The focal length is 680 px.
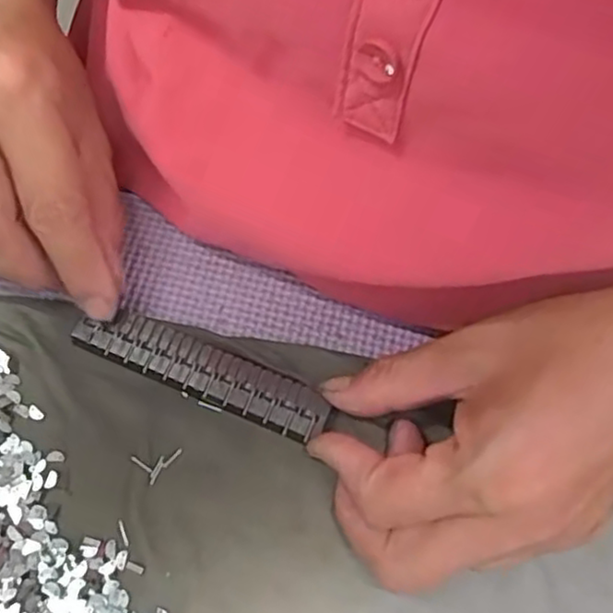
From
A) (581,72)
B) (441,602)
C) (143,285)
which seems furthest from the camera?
(143,285)

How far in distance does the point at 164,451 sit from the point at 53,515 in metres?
0.04

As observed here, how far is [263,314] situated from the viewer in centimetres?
27.4

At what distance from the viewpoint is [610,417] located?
0.655 ft

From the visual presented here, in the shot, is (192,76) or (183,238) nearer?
(192,76)

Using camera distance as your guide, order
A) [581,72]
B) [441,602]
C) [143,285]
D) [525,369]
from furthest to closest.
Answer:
1. [143,285]
2. [441,602]
3. [525,369]
4. [581,72]

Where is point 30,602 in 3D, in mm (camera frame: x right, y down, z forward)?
(-90, 97, 204)

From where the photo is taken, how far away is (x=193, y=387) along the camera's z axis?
24.5 centimetres

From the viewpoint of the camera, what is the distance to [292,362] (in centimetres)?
26.0

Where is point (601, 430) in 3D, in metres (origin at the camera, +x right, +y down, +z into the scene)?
(0.079, 0.035, 0.198)

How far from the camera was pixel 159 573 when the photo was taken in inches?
8.66

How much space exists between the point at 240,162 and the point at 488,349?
0.10m

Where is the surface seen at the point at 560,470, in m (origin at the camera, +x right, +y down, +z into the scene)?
(0.067, 0.045, 0.192)

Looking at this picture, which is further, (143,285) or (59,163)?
(143,285)

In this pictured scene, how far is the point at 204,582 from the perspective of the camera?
0.726 ft

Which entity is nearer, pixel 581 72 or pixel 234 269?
pixel 581 72

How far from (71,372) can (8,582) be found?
7.8 centimetres

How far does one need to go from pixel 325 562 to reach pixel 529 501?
7.5 centimetres

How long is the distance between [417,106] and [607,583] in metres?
0.18

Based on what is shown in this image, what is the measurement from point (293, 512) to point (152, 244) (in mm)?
123

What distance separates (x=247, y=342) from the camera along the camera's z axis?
0.861ft

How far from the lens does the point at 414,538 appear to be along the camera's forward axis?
8.24 inches

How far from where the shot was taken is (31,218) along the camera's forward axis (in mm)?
212
